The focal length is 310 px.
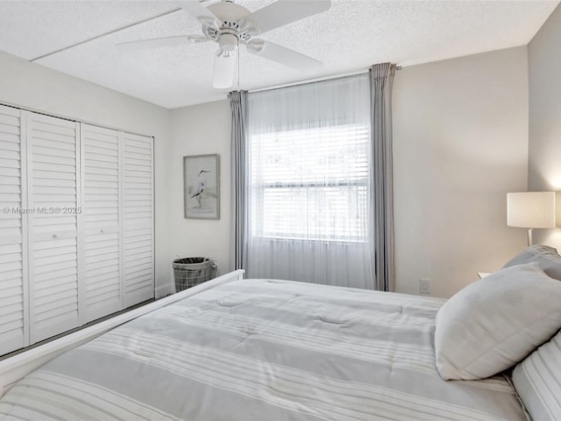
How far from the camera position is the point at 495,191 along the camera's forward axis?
2682 mm

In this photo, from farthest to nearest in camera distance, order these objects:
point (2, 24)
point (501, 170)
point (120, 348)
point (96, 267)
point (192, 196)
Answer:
point (192, 196) > point (96, 267) > point (501, 170) > point (2, 24) > point (120, 348)

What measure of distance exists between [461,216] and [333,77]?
5.80 feet

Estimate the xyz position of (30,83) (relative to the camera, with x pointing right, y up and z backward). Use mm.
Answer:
(-2187, 1107, -2654)

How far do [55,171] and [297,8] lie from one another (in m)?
2.66

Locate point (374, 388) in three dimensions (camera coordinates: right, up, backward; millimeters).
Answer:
(286, -543, -960)

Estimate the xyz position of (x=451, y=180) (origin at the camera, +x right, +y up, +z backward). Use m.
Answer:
(1.51, 0.26, -2.80)

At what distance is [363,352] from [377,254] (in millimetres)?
1857

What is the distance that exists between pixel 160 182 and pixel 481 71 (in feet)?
11.8

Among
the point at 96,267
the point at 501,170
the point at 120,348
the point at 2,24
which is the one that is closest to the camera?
the point at 120,348

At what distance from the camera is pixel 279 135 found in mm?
3372

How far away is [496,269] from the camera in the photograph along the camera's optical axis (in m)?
2.70

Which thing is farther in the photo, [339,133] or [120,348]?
[339,133]

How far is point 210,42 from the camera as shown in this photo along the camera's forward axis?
2437 mm

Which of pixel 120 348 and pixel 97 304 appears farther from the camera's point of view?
pixel 97 304

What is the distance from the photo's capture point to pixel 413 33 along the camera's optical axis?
2350 mm

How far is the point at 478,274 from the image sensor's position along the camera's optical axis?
2547 millimetres

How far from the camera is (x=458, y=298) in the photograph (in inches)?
50.4

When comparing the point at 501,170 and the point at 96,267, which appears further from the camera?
the point at 96,267

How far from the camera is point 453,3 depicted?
2.02 metres

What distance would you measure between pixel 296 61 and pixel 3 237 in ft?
8.80

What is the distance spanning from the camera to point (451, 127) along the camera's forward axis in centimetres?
278

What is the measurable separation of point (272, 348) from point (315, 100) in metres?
2.62
